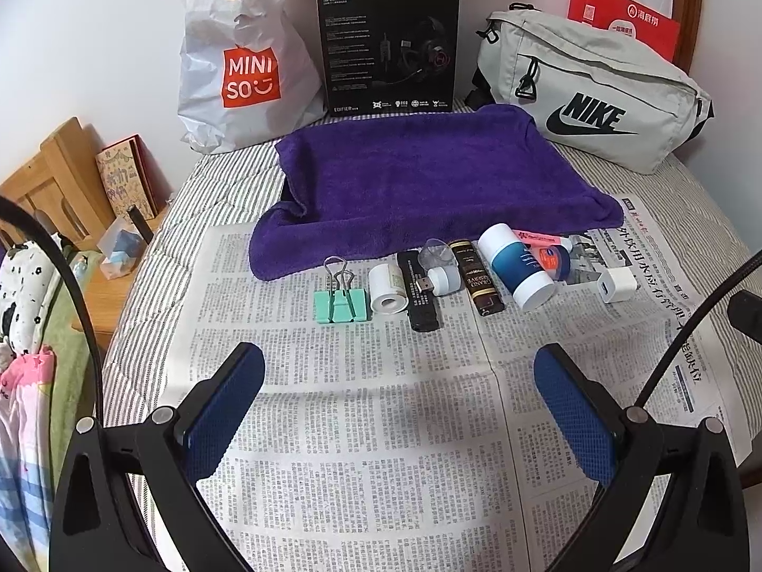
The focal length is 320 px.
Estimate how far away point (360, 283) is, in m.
0.28
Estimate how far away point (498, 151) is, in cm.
41.6
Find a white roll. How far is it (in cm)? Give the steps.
Pixel: (385, 290)
Endpoints: (384, 263), (390, 314)
Apparent size = sqrt((390 - 384)**2 + (314 - 263)**2) = 51 px
True size ~ 4.2 cm
Depth = focal length * true size / apparent size = 320 * 4.2 / 51 = 26.4 cm
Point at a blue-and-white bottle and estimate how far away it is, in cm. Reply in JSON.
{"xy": [518, 268], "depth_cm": 24.8}
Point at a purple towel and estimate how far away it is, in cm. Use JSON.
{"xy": [425, 181], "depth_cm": 37.0}
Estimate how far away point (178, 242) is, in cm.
32.6
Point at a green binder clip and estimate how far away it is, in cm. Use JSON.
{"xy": [341, 303], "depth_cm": 25.3}
